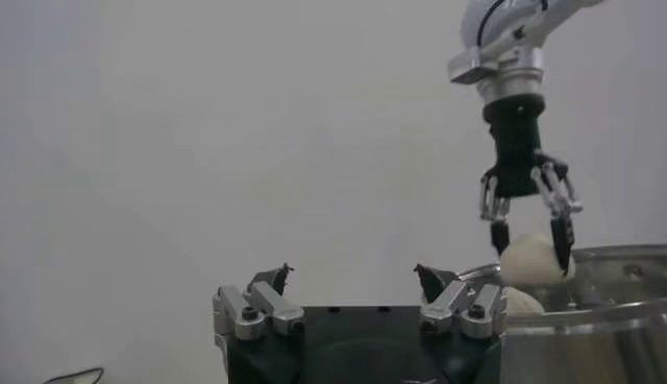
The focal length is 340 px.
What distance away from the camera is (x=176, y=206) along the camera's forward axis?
0.660m

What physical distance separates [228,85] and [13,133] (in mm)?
417

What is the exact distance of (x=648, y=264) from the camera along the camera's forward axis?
1.334ft

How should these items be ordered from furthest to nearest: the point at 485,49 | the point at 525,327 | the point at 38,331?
the point at 38,331
the point at 485,49
the point at 525,327

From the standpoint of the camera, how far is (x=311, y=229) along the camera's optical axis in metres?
0.674

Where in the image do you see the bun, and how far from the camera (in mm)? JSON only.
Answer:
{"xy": [534, 259], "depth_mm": 408}

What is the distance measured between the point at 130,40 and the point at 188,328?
1.882 feet

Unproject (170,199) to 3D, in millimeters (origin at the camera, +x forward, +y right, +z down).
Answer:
(660, -319, 12)

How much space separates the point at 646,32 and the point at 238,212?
95.9cm

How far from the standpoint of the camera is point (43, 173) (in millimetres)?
648

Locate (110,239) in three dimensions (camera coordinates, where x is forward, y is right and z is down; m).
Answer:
(0.648, -0.427, 0.087)

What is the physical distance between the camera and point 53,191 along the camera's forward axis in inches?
25.47

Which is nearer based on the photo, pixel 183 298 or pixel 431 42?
pixel 183 298

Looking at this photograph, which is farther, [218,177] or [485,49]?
[218,177]

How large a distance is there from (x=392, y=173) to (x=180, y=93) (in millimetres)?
450

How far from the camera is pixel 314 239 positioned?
672 mm

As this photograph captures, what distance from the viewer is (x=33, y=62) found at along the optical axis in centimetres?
66.1

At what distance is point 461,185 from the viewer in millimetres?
698
